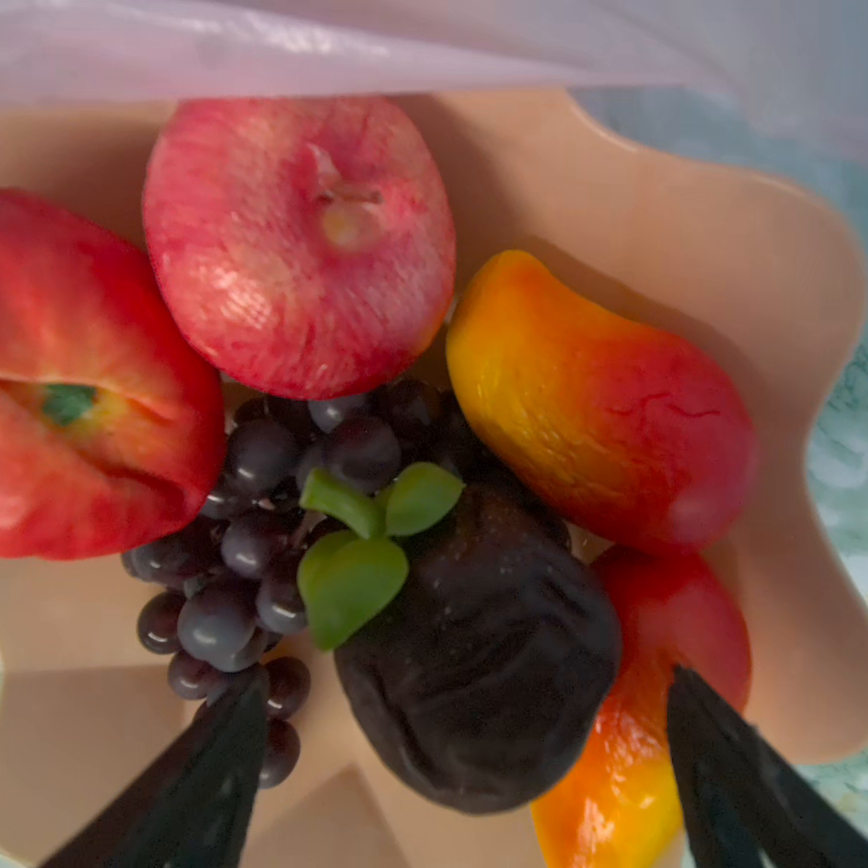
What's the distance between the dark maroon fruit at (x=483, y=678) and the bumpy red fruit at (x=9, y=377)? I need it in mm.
Close to 94 mm.
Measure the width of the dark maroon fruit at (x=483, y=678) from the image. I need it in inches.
2.0 in or so.
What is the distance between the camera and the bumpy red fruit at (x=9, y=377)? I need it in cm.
The camera is 8.1 cm from the bumpy red fruit at (x=9, y=377).
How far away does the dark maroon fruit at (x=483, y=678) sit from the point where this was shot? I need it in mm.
Close to 86 mm.
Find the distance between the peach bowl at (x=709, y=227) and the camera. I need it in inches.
Approximately 3.9 in.
